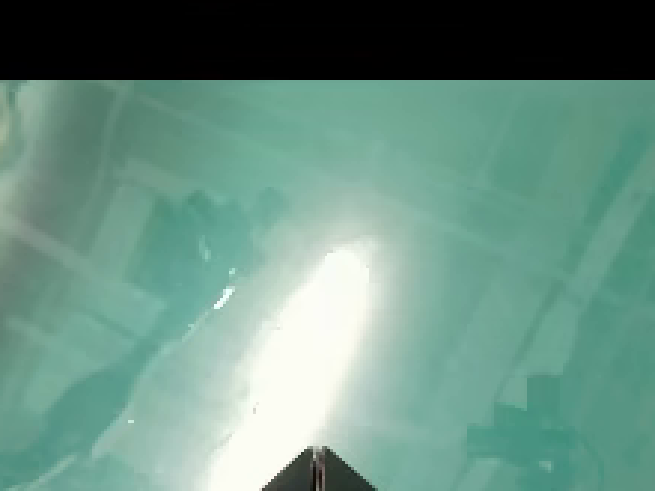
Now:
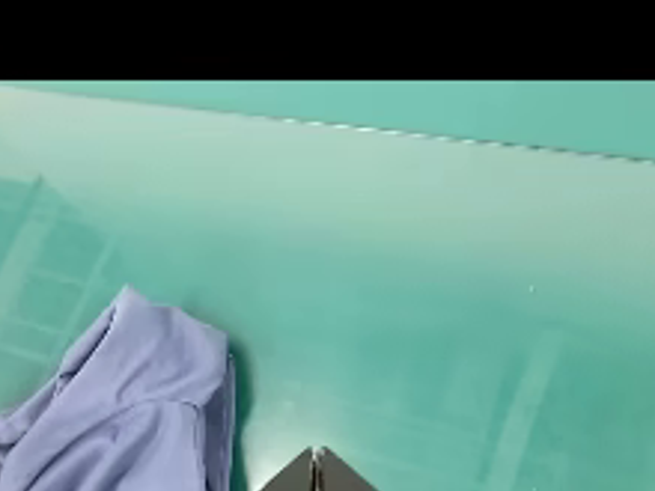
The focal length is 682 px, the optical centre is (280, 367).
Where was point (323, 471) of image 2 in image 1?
on the gripper
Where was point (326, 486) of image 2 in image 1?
on the gripper
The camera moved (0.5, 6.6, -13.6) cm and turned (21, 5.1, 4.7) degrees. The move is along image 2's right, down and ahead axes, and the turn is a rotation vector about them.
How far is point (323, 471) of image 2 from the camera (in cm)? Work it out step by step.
In image 1: it moves with the camera, so can't triangulate
Depth by eye ≈ 15.4 cm
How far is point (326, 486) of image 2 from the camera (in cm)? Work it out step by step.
In image 1: it moves with the camera, so can't triangulate
Depth by eye ≈ 14.6 cm
